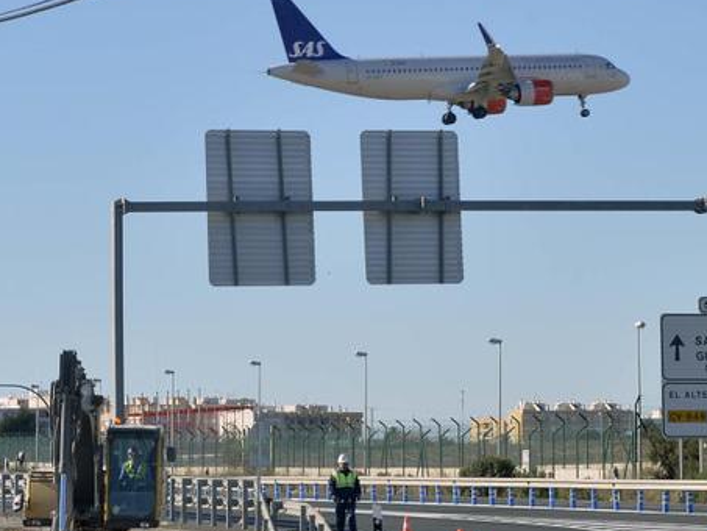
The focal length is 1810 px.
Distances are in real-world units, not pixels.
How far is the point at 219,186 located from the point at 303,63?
4053cm

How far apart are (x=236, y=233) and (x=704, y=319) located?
7.21 metres

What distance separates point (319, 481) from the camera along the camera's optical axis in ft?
199

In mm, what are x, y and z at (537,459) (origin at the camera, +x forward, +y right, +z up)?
(66248, 6692, -7068)

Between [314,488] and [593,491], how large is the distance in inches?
488

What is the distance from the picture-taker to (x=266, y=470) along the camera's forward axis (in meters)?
77.5

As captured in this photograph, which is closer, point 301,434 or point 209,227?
point 209,227

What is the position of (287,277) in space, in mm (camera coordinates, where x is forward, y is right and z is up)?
(27107, -981, -175)

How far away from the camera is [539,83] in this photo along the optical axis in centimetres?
6158

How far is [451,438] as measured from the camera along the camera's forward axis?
2732 inches

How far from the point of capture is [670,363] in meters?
27.4

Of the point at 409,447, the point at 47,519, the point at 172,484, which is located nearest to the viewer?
the point at 47,519

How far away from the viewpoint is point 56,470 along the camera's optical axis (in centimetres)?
2873

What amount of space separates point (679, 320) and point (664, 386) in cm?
110

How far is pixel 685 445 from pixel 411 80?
16.5 m

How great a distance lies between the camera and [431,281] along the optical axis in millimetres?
27270

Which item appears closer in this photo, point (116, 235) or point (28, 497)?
point (116, 235)

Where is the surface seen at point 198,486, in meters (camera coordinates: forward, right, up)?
(41.45, -3.54, -5.06)

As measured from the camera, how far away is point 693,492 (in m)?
48.5

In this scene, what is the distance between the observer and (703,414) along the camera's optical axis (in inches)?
1079

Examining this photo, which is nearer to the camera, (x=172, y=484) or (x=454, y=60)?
(x=172, y=484)

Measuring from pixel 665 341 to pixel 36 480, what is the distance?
12918mm

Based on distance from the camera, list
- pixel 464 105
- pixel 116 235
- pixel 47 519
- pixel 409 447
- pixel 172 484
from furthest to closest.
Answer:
pixel 409 447
pixel 464 105
pixel 172 484
pixel 47 519
pixel 116 235
